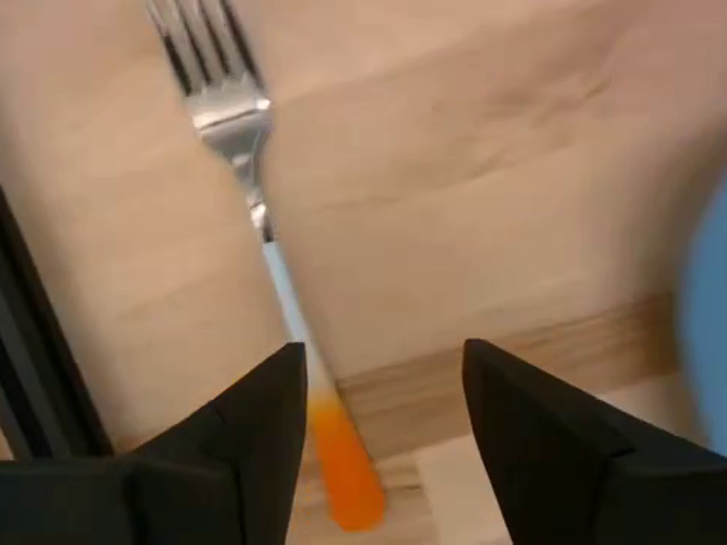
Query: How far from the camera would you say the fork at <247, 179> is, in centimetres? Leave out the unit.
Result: 16.1
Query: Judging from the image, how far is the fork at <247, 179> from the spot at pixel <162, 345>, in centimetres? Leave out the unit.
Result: 6.4
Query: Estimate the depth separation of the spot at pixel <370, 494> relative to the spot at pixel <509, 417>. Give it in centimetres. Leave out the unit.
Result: 9.1
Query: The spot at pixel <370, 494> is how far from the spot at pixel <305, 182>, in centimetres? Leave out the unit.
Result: 11.3
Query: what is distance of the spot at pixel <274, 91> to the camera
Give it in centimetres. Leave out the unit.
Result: 15.9
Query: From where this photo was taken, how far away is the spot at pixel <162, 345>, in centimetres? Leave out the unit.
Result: 16.6
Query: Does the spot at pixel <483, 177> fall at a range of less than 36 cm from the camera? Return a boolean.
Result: True
